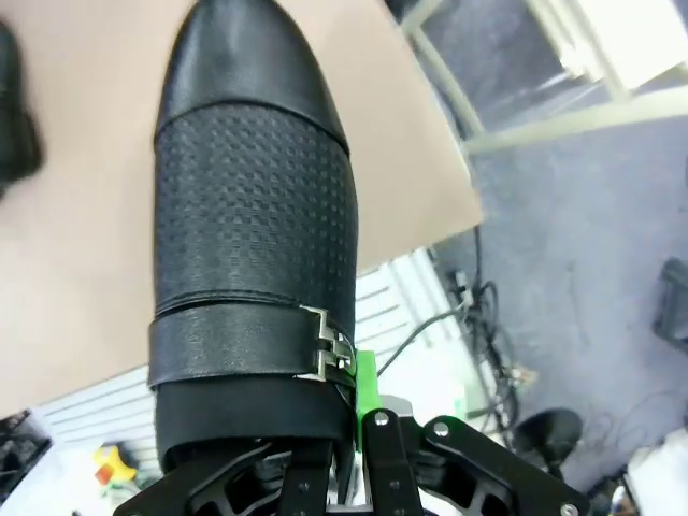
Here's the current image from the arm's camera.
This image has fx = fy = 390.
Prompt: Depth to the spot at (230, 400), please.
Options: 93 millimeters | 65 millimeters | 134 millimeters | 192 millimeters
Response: 93 millimeters

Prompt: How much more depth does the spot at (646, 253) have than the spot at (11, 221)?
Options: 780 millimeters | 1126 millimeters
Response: 780 millimeters

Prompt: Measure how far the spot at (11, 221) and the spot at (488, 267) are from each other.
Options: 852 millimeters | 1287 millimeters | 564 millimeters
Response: 1287 millimeters

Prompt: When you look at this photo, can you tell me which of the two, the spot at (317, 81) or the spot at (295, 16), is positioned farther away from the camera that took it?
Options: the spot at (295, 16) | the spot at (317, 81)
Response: the spot at (295, 16)

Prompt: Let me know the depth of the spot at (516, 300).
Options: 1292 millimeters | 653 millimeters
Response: 1292 millimeters

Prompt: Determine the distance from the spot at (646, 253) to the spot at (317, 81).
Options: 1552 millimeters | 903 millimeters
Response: 1552 millimeters

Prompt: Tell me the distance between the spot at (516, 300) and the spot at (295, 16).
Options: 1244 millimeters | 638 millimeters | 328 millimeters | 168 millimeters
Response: 1244 millimeters

